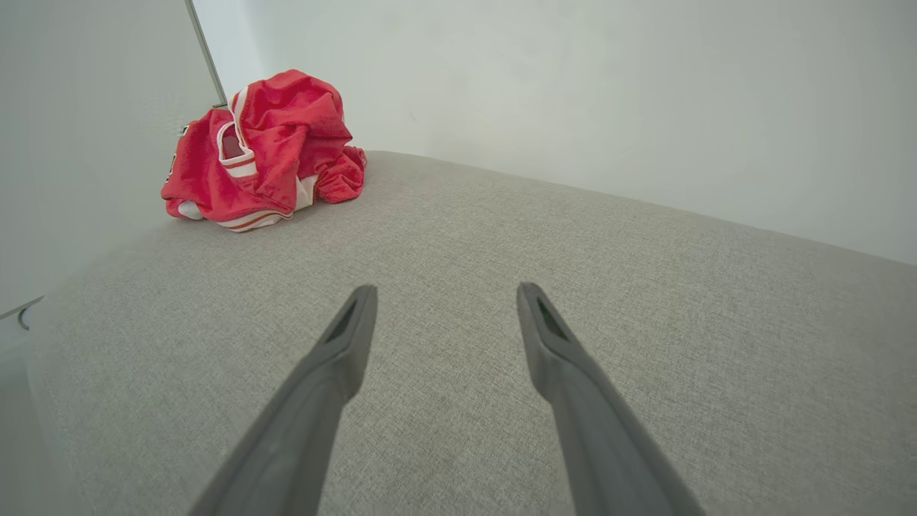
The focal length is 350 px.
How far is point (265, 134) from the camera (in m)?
0.342
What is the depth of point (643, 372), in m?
0.179
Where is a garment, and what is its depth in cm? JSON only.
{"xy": [262, 158], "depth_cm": 32.5}
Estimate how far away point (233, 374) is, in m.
0.219
